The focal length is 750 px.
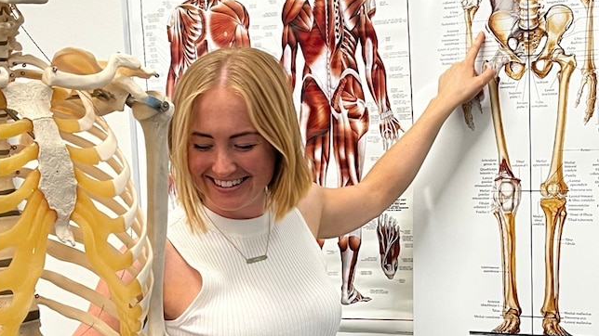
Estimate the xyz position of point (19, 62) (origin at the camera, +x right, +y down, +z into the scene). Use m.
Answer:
(-0.28, -0.11, 0.77)

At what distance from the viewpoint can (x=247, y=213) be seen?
45.2 inches

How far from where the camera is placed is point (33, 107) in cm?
70

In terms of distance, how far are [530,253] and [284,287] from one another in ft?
1.44

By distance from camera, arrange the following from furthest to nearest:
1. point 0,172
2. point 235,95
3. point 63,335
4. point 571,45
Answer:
point 63,335 > point 571,45 > point 235,95 > point 0,172

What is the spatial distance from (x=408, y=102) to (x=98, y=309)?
669mm

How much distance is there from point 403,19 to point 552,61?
0.27 metres

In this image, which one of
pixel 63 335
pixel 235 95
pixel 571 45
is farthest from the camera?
pixel 63 335

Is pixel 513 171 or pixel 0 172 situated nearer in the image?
pixel 0 172

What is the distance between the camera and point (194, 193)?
109cm

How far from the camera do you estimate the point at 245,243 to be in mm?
1130

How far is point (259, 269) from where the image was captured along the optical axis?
1123 millimetres

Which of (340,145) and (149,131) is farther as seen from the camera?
(340,145)

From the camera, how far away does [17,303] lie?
69cm

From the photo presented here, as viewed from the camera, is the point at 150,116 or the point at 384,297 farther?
the point at 384,297

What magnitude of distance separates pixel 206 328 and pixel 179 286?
2.7 inches

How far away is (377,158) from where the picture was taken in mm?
1387

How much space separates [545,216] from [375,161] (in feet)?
1.04

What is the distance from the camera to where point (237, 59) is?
42.2 inches

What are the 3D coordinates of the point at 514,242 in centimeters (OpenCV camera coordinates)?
(37, 13, 128)

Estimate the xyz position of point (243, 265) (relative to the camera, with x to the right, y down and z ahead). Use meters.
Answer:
(-0.08, 0.15, 1.11)

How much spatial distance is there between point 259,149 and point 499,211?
47 cm

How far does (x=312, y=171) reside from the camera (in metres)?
1.43
